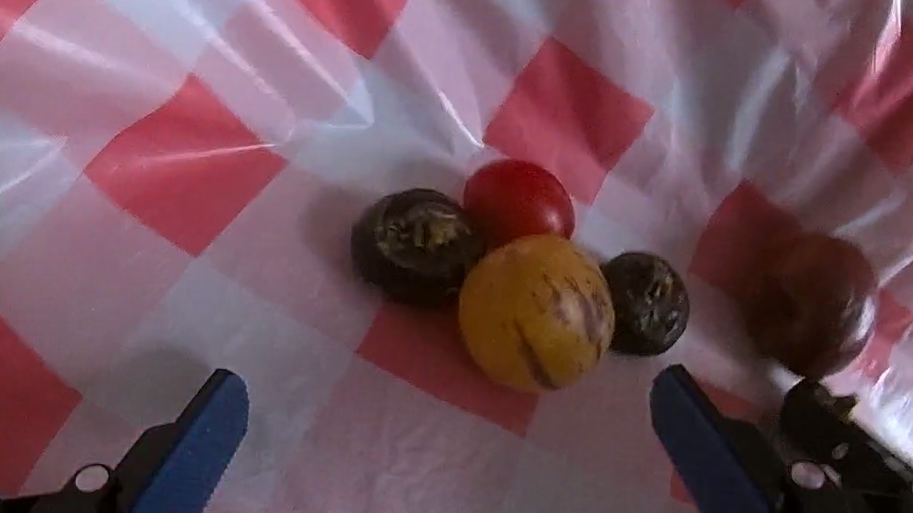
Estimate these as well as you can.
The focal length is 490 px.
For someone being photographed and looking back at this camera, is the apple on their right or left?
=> Left.
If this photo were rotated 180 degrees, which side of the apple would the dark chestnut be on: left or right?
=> Right.
